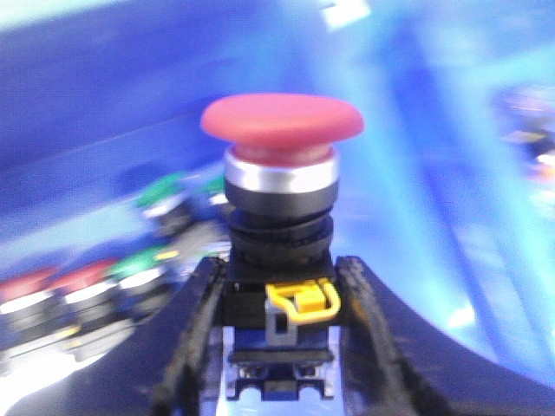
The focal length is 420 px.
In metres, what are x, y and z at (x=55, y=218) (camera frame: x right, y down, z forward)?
(-0.152, 0.021, 0.293)

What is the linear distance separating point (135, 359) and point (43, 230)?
0.26 metres

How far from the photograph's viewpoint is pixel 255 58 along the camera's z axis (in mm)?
230

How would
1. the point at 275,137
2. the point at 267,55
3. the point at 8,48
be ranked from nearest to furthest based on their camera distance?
the point at 275,137
the point at 8,48
the point at 267,55

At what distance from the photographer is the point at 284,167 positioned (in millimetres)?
98

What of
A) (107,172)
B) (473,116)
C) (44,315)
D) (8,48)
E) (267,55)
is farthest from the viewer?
(107,172)

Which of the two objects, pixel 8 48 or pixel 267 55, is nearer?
pixel 8 48

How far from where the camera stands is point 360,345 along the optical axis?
8.9 centimetres

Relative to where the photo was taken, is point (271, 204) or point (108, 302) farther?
point (108, 302)

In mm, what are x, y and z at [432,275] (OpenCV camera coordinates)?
(65, 36, 180)

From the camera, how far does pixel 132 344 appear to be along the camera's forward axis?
74 millimetres

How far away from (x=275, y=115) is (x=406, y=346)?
5.4 cm

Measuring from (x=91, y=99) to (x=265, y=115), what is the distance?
184 mm

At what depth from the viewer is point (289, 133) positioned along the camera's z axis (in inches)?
3.68

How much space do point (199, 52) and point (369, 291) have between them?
0.19 m

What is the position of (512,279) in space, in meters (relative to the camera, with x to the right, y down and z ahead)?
(0.106, 0.041, 0.194)

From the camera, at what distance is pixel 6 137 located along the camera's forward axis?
24.9 centimetres

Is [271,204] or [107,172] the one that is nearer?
[271,204]

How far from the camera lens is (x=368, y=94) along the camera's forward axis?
18.8cm

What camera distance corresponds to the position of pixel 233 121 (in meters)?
0.09

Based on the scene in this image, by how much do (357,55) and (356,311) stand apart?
0.13 m

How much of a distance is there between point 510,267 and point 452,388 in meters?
0.16

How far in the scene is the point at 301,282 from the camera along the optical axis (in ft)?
0.34
